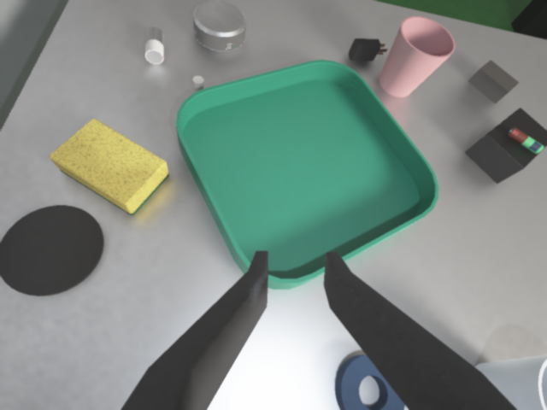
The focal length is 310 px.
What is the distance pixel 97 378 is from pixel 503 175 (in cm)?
60.7

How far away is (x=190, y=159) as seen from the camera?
0.38m

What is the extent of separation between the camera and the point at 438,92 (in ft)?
1.89

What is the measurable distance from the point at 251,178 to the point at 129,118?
19.1 cm

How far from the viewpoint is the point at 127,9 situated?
52.1 centimetres

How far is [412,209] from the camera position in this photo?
0.46 metres

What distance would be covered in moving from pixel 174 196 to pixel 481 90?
59.6cm

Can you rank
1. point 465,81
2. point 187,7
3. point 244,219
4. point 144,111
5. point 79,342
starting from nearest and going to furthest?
point 79,342 → point 244,219 → point 144,111 → point 187,7 → point 465,81

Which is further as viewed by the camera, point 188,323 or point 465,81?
point 465,81

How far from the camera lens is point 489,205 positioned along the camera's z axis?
488mm

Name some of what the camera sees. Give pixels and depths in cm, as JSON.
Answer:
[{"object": "sponge", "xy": [111, 166], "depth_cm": 36.5}, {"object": "battery", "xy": [155, 45], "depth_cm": 46.5}, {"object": "cap", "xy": [198, 84], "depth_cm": 45.5}, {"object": "tray", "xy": [302, 167], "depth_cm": 45.0}, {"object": "coaster", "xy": [50, 250], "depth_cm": 34.4}, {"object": "cup", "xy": [520, 380], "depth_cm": 30.3}]

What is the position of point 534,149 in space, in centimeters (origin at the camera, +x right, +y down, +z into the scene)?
(39.4, -8.4, 47.3)

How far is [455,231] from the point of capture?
45.6 cm

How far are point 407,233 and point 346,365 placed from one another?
0.651ft

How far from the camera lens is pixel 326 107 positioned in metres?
0.51

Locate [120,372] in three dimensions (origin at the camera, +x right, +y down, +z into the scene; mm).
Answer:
(-153, 167, 312)

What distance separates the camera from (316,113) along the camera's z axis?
1.634 feet
